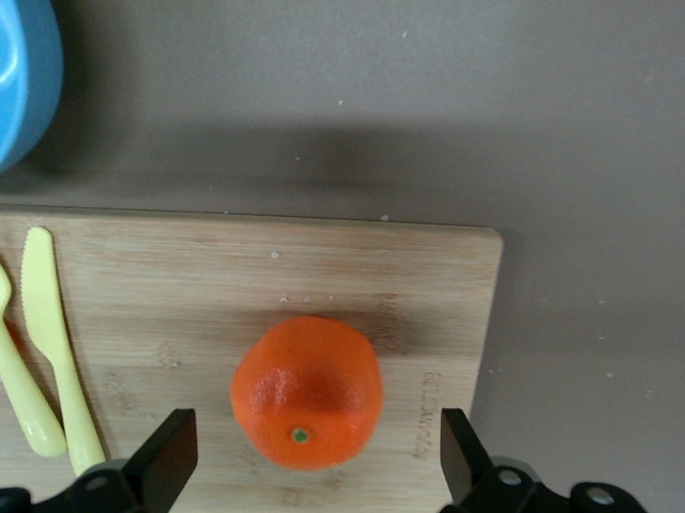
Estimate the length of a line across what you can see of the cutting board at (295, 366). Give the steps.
Physical span ≈ 25.9 cm
Endpoints: (24, 356), (476, 373)
Span in the image = √((476 − 24)² + (373 − 356)²) = 452 px
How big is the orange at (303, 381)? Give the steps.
Physical span ≈ 7.1 cm
Endpoints: (291, 318), (321, 467)
Span in the image = √((321 − 291)² + (467 − 318)²) = 152 px
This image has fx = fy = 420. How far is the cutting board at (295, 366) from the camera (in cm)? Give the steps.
Distance = focal length × physical span ÷ span in the image = 420 × 25.9 ÷ 452 = 24.1 cm
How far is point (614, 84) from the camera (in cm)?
19.4
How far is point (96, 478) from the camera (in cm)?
10.4
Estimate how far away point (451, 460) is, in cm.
13.3
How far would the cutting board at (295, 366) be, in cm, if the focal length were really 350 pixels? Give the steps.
Distance = focal length × physical span ÷ span in the image = 350 × 25.9 ÷ 452 = 20.1 cm
